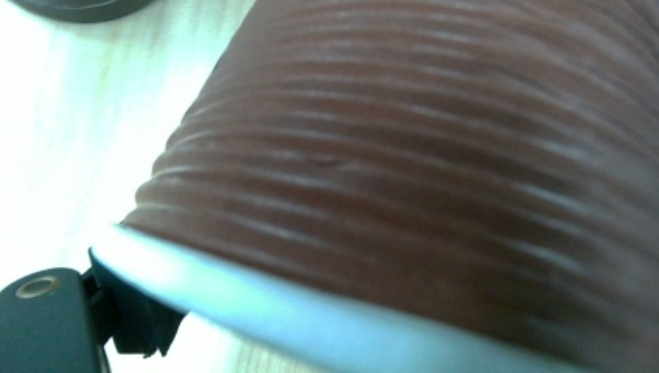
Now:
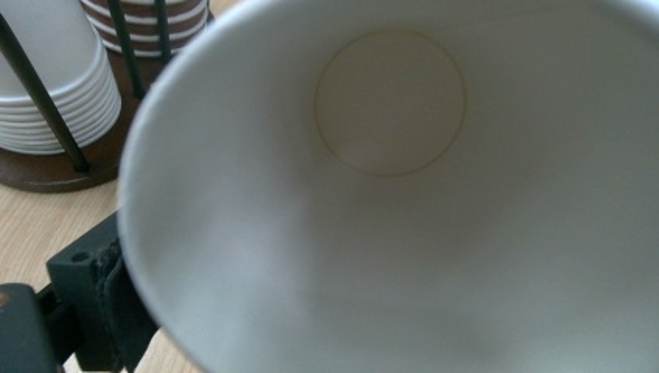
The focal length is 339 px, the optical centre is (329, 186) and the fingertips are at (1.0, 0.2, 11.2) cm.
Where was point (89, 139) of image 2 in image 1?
out of view
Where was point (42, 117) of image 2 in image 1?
out of view
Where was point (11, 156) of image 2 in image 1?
out of view
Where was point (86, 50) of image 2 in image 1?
out of view
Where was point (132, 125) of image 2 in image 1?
out of view
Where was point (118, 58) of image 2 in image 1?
out of view
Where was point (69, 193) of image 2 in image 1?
[112, 21]
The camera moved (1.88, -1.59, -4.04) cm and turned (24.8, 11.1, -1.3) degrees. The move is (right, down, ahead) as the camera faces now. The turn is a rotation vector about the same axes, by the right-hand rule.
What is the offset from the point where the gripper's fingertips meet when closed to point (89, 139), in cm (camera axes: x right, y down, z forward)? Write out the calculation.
In image 1: out of view, so can't triangulate
Depth by eye ≈ 20.1 cm
Right of the camera ≈ -14.4 cm
Down from the camera ≈ -2.9 cm
Offset = (right, down, depth) − fingertips = (-14.4, -2.9, 20.1) − (1.0, 0.2, 11.2) = (-15.4, -3.1, 8.9) cm
Between the fingers? no
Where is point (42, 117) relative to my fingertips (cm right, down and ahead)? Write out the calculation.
In image 1: out of view, so can't triangulate
Depth by eye ≈ 15.5 cm
Right of the camera ≈ -13.3 cm
Down from the camera ≈ -3.2 cm
Offset = (right, down, depth) − fingertips = (-13.3, -3.2, 15.5) − (1.0, 0.2, 11.2) = (-14.3, -3.4, 4.3) cm
Between the fingers? no
